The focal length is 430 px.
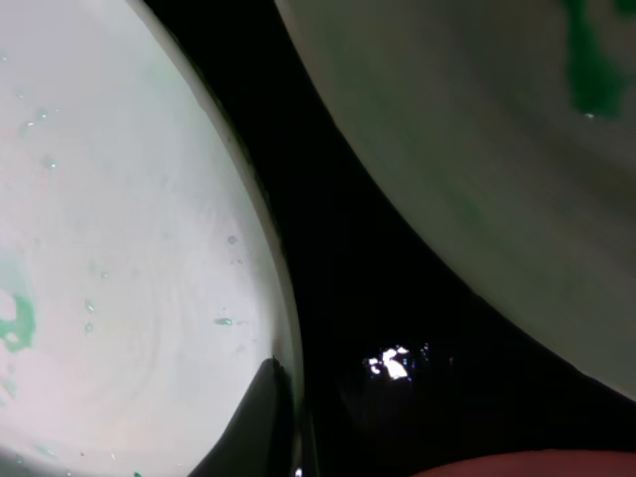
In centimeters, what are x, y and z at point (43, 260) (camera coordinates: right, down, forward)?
(-6.2, 0.5, 9.3)

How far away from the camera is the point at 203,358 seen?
0.10 meters

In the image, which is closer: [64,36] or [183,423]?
[64,36]

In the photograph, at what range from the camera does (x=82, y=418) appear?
0.12m

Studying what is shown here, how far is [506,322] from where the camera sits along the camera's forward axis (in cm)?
7.7

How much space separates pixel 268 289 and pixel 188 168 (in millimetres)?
27

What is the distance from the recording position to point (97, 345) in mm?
101

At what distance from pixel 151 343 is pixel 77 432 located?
4.9 centimetres

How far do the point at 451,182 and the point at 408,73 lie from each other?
0.057ft

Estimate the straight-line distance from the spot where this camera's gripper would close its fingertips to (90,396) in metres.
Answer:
0.06

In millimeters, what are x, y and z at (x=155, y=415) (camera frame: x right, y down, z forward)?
(-42, 45, 107)

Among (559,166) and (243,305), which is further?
(243,305)

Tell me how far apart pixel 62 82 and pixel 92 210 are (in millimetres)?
25

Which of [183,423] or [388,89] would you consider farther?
[183,423]

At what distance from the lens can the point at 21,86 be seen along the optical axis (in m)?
0.07

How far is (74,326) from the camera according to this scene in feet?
0.33

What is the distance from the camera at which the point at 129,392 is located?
105 millimetres

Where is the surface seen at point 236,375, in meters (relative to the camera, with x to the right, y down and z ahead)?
(-0.018, 0.031, 0.095)

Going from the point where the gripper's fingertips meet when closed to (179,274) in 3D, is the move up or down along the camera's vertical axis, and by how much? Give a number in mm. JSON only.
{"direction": "up", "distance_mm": 27}

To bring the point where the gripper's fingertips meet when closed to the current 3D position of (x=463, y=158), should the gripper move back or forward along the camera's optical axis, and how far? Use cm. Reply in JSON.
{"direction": "back", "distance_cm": 2.8}

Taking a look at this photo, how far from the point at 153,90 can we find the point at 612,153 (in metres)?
0.07

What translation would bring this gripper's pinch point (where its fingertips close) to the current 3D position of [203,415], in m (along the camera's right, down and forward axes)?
(-0.021, 0.009, 0.008)

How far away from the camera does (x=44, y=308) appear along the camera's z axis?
9.9 cm

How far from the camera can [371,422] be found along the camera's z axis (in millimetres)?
92

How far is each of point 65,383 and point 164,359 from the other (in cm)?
3.6
